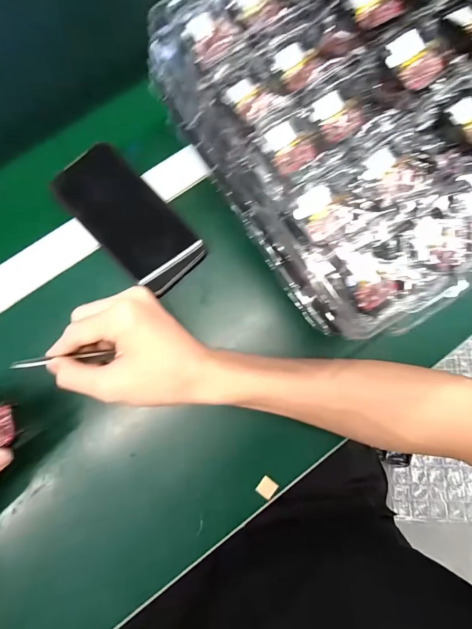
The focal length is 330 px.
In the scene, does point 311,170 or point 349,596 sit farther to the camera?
point 349,596

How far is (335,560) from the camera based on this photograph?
0.44 metres

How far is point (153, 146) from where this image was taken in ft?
1.34

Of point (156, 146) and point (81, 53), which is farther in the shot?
point (81, 53)

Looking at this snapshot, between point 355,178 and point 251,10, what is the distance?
0.512 ft

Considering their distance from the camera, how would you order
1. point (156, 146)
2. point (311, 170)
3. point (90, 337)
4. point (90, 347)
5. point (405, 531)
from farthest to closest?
point (405, 531)
point (156, 146)
point (90, 347)
point (90, 337)
point (311, 170)

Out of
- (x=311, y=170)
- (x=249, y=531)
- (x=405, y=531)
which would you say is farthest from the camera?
(x=405, y=531)

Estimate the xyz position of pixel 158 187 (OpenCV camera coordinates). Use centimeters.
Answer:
(-8.1, -13.3, 34.1)

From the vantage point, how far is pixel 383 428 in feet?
0.87

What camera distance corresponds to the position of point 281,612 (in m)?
0.42

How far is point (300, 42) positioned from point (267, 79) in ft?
0.13

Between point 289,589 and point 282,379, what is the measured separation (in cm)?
35.4

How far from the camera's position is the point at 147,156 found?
411mm

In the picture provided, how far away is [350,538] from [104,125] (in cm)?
61.1

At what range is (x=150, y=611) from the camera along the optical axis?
0.42 m

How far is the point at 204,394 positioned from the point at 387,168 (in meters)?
0.21

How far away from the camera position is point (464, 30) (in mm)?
232

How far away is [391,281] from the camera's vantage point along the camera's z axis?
217mm

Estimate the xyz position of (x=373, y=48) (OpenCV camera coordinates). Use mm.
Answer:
(96, -186, 228)

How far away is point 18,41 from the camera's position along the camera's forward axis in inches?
23.23

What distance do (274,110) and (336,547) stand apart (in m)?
0.52

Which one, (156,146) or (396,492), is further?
(396,492)

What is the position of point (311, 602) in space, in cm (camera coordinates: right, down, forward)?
(9.8, 37.3, 42.2)
